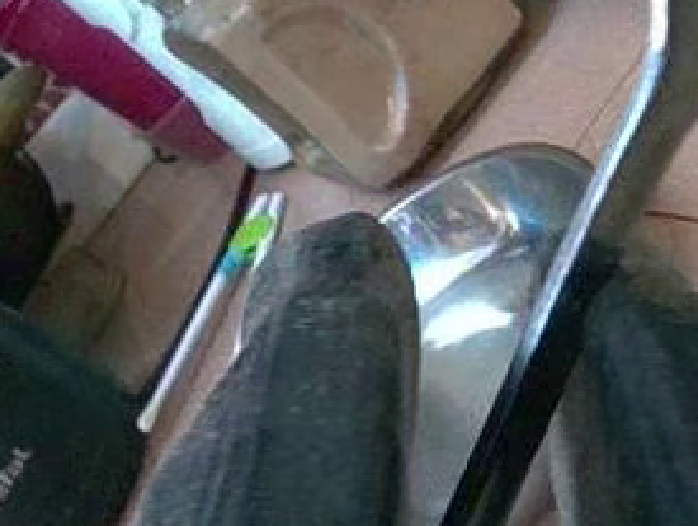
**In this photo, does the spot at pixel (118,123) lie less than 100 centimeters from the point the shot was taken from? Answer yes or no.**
yes

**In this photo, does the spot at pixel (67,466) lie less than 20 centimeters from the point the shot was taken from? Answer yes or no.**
no

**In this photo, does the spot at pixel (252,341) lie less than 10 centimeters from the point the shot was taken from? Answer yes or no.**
yes

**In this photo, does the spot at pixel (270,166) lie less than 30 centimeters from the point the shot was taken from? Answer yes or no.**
no

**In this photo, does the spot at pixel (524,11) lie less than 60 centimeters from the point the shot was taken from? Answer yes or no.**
yes

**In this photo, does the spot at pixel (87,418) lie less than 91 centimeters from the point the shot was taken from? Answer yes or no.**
yes

